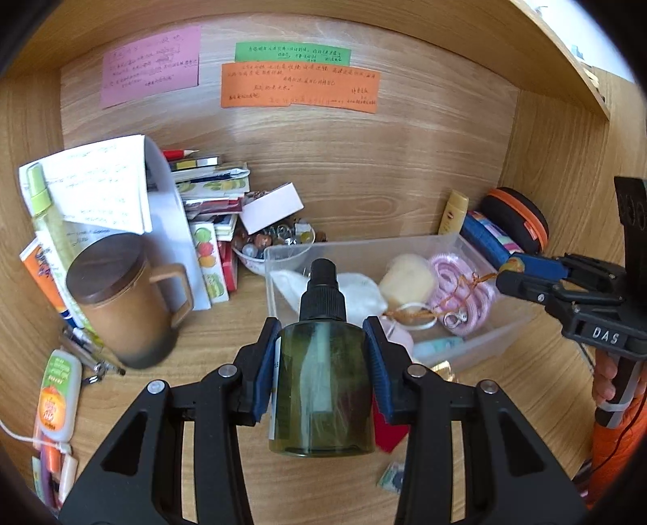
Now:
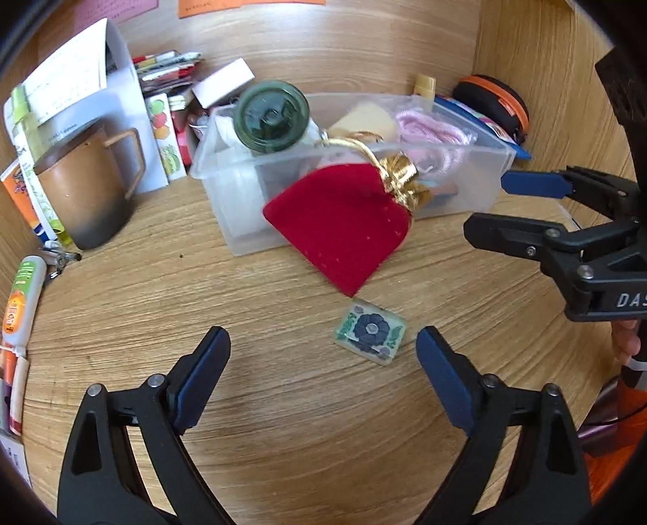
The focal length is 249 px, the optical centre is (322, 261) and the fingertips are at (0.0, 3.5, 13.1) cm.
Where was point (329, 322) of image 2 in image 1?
[373, 473]
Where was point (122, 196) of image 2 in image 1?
[168, 325]
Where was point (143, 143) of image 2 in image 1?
[189, 274]
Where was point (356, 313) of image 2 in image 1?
[394, 470]
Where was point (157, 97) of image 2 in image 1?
[203, 225]
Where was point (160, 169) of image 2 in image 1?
[204, 294]
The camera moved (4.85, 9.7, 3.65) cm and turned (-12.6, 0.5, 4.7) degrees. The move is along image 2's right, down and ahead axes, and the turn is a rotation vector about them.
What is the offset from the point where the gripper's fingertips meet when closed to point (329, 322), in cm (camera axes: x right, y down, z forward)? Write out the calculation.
Match in image 1: (373, 473)
Lens distortion: too large to triangulate
Depth ~ 14.2 cm
Right of the camera = (x - centre x) * depth / focal length = (329 - 322) * 14.2 / 249 = 0.4 cm
Down from the camera = (y - centre y) * depth / focal length = (322 - 261) * 14.2 / 249 = 3.5 cm
Offset = (right, down, depth) - fingertips = (0.4, 3.5, 14.2) - (0.0, 3.5, 13.1) = (0.4, 0.0, 1.1) cm
Between the fingers? maybe
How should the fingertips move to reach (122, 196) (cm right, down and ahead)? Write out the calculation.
Match in image 1: (168, 325)
Lens distortion: too large to triangulate
Depth ~ 18.6 cm
Right of the camera ~ -20.5 cm
Down from the camera ~ -6.7 cm
Offset = (right, down, depth) - fingertips = (-20.5, -6.7, 18.6) - (0.0, 3.5, 13.1) = (-20.5, -10.2, 5.5) cm
Between the fingers? no
